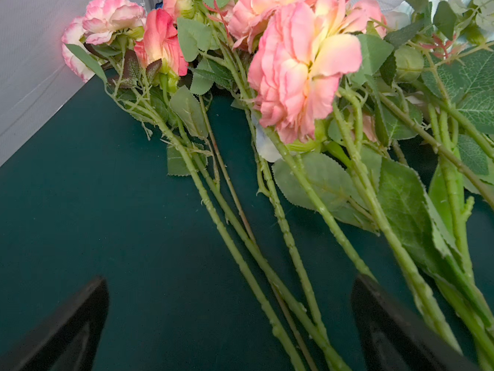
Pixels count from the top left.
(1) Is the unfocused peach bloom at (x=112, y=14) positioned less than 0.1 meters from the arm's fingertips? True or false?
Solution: False.
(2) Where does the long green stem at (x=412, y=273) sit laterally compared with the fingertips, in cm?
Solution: Right 8.3 centimeters.
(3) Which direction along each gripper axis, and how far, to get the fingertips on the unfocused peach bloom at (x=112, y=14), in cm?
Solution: Left 11.7 centimeters / up 8.9 centimeters / forward 22.0 centimeters.
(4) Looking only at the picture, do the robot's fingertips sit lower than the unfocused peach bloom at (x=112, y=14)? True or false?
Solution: True.
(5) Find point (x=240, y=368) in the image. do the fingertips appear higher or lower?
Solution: Higher.
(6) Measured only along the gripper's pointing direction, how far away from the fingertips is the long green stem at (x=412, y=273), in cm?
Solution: 1.5 centimeters.
